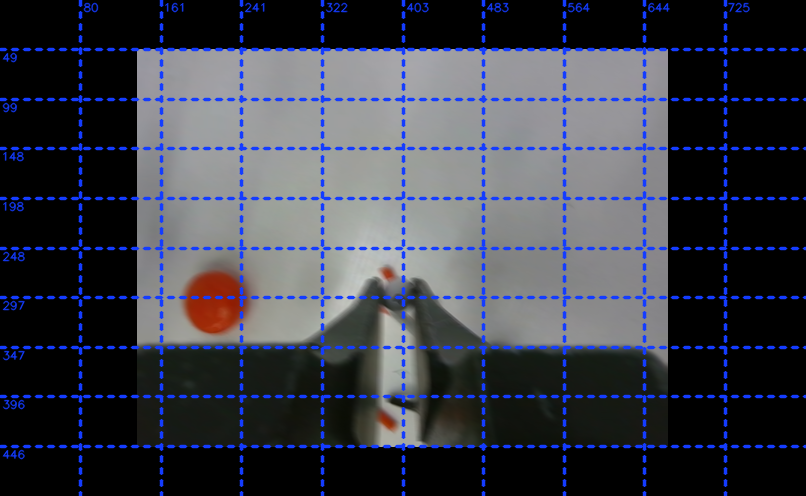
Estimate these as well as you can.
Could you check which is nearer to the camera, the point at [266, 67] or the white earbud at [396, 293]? the white earbud at [396, 293]
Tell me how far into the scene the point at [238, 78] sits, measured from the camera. 24.6 cm
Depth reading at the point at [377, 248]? 22.8 cm
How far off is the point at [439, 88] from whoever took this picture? 21.1 cm
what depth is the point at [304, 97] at 23.4 cm
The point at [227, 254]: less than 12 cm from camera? no
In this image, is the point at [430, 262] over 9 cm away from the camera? yes
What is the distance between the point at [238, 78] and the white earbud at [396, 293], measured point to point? 22.4 cm
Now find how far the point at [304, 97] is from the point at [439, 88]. 9.9 cm
